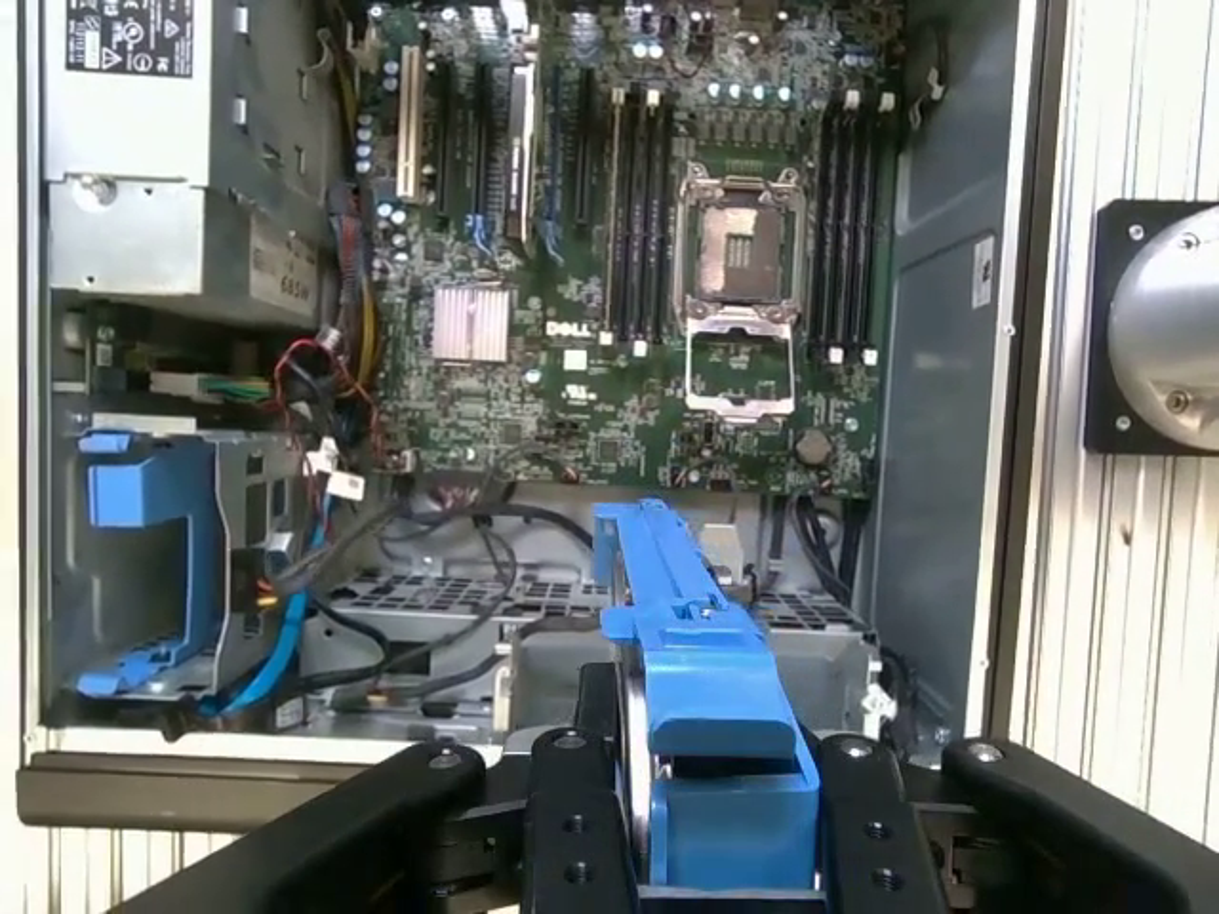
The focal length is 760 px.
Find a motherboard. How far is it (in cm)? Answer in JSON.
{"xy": [633, 200], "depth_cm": 45.2}
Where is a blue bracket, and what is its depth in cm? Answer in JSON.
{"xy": [734, 829], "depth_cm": 9.6}
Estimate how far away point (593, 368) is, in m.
0.461
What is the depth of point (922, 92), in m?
0.424
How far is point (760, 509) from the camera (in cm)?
48.3
